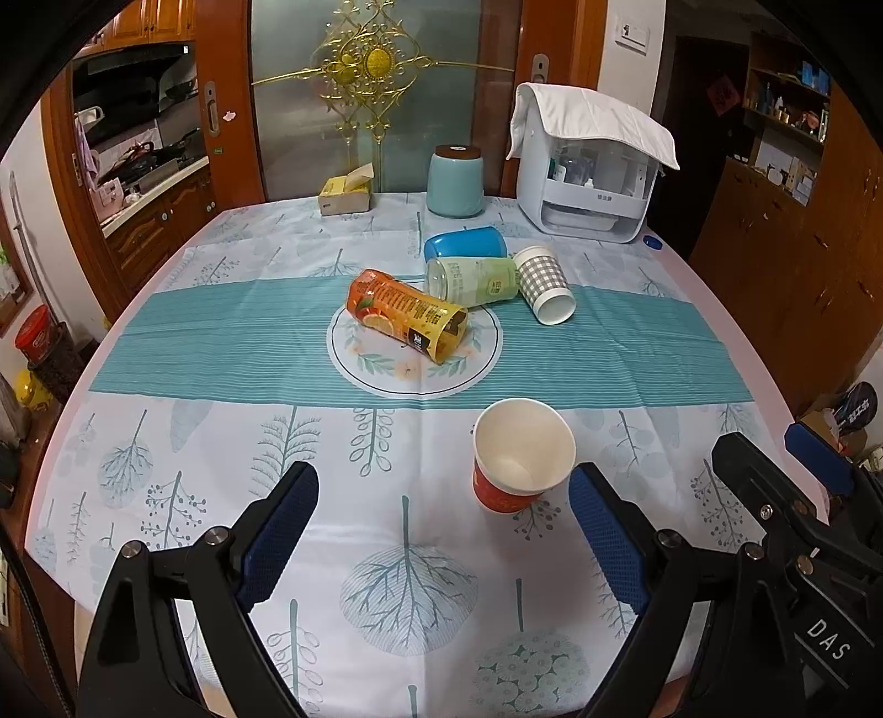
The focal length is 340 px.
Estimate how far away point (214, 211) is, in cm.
153.5
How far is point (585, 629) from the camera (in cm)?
18.9
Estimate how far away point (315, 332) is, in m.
0.386
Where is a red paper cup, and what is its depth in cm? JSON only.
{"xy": [522, 442], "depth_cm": 23.9}
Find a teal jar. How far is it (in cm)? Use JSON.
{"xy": [455, 185], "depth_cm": 56.7}
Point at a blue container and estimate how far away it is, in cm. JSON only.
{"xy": [483, 240], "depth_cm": 44.1}
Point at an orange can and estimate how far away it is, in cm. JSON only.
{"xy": [427, 322], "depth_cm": 32.4}
